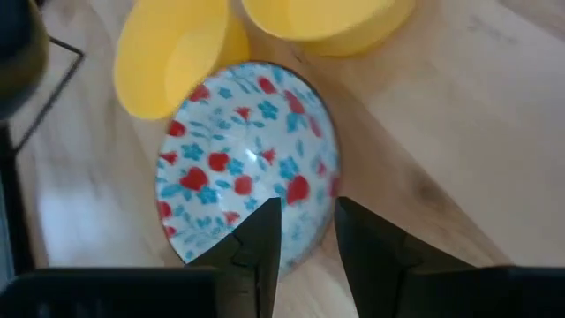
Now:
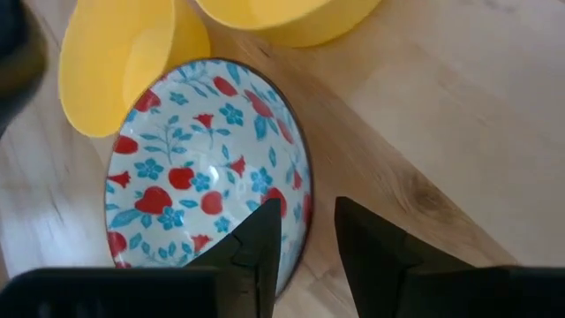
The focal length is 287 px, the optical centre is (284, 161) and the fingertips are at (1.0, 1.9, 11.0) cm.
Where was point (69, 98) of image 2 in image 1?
[122, 84]
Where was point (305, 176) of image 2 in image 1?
[331, 165]
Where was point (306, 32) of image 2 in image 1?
[340, 44]
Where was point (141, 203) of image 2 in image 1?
[184, 180]
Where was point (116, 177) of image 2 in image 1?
[166, 155]
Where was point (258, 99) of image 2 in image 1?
[295, 98]
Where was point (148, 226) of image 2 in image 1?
[189, 200]
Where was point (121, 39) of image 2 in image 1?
[169, 36]
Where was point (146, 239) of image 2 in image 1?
[187, 210]
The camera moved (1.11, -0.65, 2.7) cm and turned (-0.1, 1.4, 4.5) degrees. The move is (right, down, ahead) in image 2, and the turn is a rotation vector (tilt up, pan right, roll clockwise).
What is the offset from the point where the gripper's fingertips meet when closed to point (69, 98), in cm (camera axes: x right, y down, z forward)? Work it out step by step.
Match in image 1: (122, 84)
Lens distortion: small
Corrected for the turn = (122, 84) rotated by (0.1, -1.4, -4.5) degrees = (107, 96)
Parallax in x = 107 - 69 = 38 px
Pixels from centre = 107 - 284 = -177 px
Depth = (focal length × move right - pixels from centre × move ahead) / parallax = (287 × 1.11 - (-177) × 2.7) / 38 = (318.57 - (-477.9)) / 38 = 796.47 / 38 = 21.0 cm
Right of the camera ≈ -16.0 cm
Down from the camera ≈ -4.7 cm
Offset = (right, down, depth) - fingertips = (-16.0, -4.7, 21.0) - (1.0, 1.9, 11.0) = (-17.0, -6.6, 10.0) cm
Is that point where the fingertips would close? no
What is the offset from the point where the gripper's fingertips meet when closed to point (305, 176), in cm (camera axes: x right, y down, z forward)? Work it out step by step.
Match in image 1: (331, 165)
Lens distortion: small
Corrected for the turn = (331, 165) rotated by (0.1, -1.4, -4.5) degrees = (324, 161)
Parallax in x = 324 - 305 = 19 px
Pixels from centre = 324 - 284 = 40 px
Depth = (focal length × move right - pixels from centre × move ahead) / parallax = (287 × 1.11 - 40 × 2.7) / 19 = (318.57 - 108) / 19 = 210.57 / 19 = 11.1 cm
Right of the camera = (x - centre x) × depth / focal length = (305 - 284) × 11.1 / 287 = 0.8 cm
Down from the camera = (y - centre y) × depth / focal length = (176 - 161) × 11.1 / 287 = 0.6 cm
Offset = (right, down, depth) - fingertips = (0.8, 0.6, 11.1) - (1.0, 1.9, 11.0) = (-0.2, -1.3, 0.1) cm
Is that point where the fingertips would close? maybe
